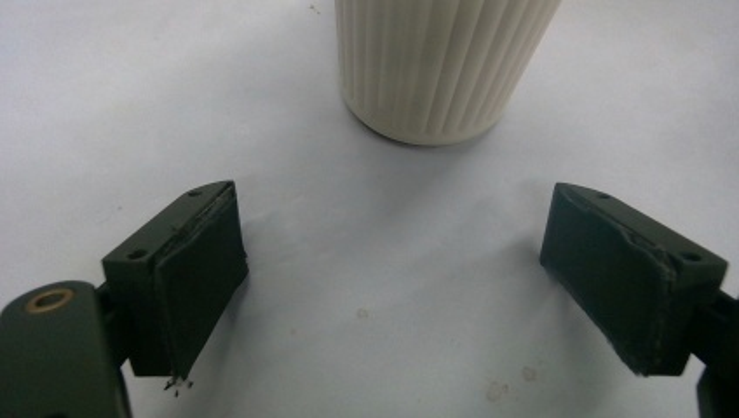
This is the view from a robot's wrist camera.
Who's closer to the camera, the surface at x=539, y=103 or the surface at x=443, y=21?
Answer:
surface at x=443, y=21
If I'm looking through this camera, how far away is the surface at x=21, y=30, in millimetres? Number only.
Answer:
136
What distance separates the surface at x=539, y=103 from the surface at x=647, y=274, in millimetres? Number only.
Answer:
80
So how far away from us is the surface at x=171, y=89 in this picture, in millimetres? Number only.
Answer:
126
Guess how far the surface at x=656, y=237 is from the lens. Answer in millimetres. Number only.
Answer:
67
Tell me the distance from the camera to the surface at x=596, y=129. Answer in millimetres. Number only.
Answer:
124
What's the depth of the surface at x=647, y=274 in this frame, in millimetres? Number only.
Answer:
64
